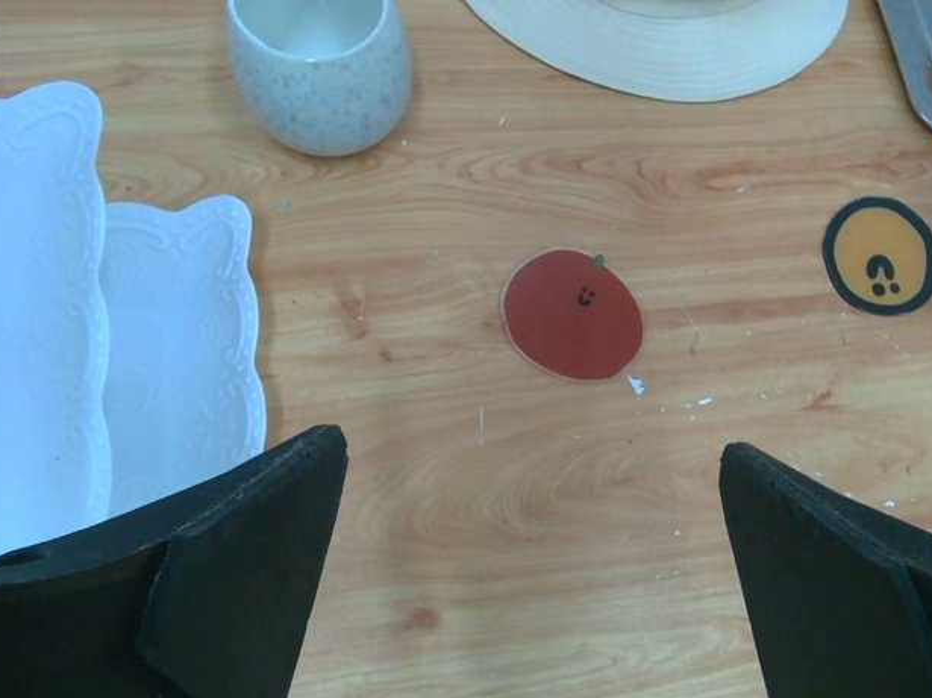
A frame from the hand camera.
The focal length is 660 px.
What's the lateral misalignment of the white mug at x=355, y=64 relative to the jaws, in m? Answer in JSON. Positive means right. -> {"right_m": -0.093}
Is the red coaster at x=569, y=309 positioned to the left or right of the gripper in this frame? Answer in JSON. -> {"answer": "right"}
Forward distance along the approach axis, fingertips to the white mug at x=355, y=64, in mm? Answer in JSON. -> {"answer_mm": 241}
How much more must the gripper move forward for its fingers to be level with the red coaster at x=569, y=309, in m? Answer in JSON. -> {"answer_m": 0.196}
